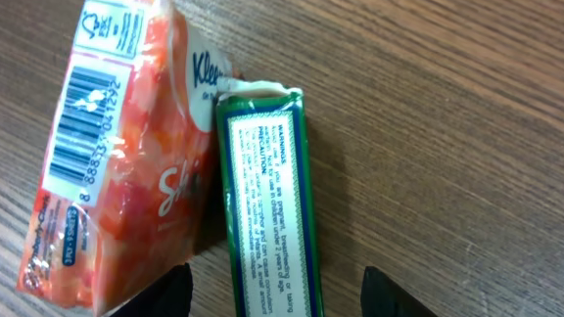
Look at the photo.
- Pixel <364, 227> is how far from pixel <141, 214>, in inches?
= 3
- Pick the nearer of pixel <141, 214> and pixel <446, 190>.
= pixel <141, 214>
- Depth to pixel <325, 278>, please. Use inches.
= 5
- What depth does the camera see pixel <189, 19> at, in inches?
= 5
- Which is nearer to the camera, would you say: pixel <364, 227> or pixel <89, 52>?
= pixel <89, 52>
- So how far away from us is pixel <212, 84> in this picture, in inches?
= 3
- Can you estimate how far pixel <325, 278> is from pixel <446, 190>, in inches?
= 2
